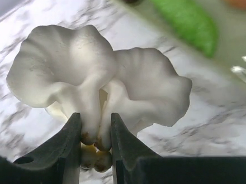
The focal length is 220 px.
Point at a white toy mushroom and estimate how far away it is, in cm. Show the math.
Position in the image: (89, 76)
Edges: (17, 53), (178, 120)
Size in the image = sqrt((178 - 17)^2 + (120 - 53)^2) = 174 px
Actual size ≈ 12.8 cm
Distance = focal length * actual size / size in the image = 220 * 12.8 / 174 = 16.2 cm
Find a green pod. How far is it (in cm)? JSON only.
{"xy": [184, 17], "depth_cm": 28.3}
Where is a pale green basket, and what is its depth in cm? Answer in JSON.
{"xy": [240, 59], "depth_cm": 28.5}
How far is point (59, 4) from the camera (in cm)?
44.3
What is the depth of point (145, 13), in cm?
34.8
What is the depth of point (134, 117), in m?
0.15
